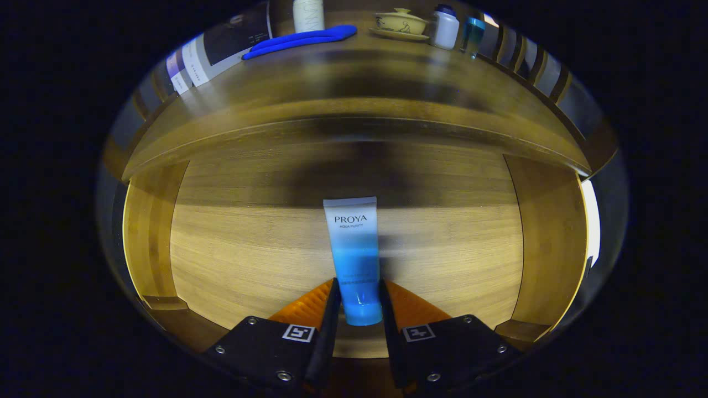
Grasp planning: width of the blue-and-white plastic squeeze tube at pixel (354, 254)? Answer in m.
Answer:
0.030 m
